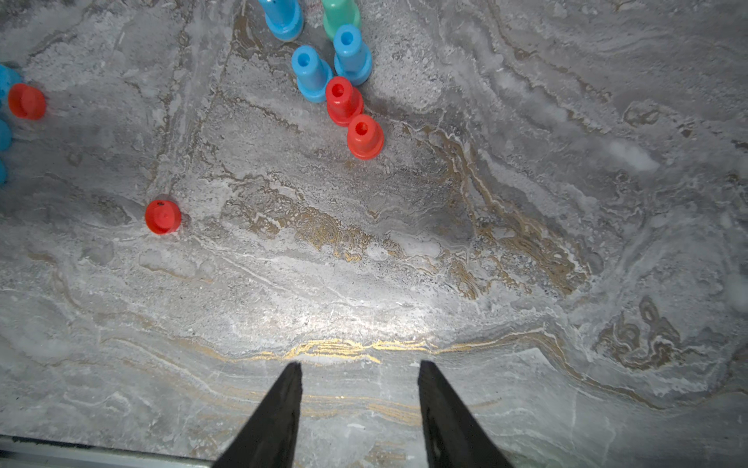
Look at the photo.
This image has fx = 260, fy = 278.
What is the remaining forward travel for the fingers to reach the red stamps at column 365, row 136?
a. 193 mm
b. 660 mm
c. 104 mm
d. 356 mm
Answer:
c.
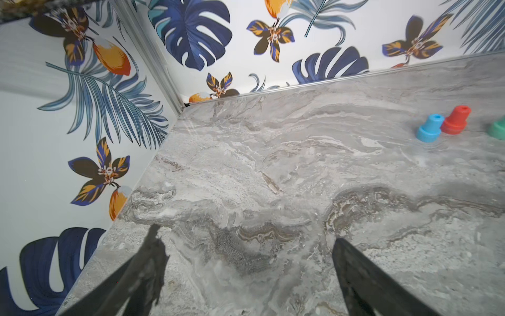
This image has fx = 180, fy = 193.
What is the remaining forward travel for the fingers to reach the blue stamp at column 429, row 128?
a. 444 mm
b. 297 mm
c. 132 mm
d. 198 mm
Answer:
d.
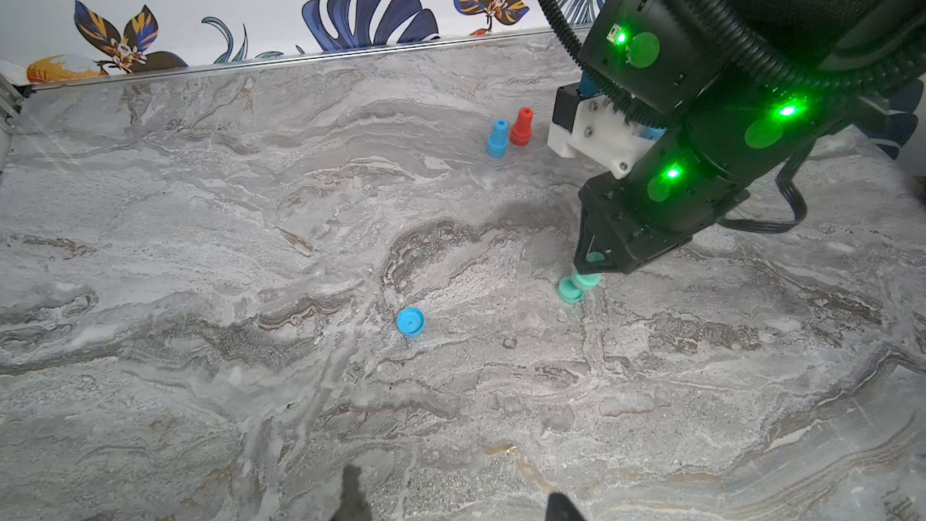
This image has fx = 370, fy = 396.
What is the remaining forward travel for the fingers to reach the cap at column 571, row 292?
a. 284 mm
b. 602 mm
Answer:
a.
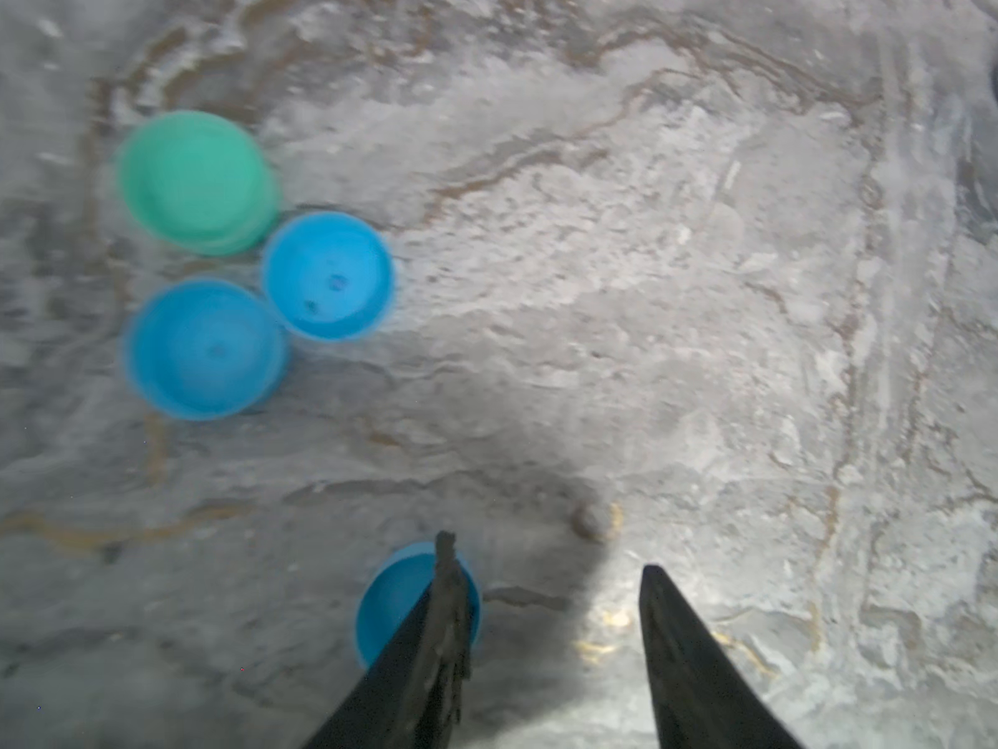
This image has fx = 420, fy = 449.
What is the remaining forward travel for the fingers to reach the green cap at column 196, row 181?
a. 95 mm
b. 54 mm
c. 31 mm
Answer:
c.
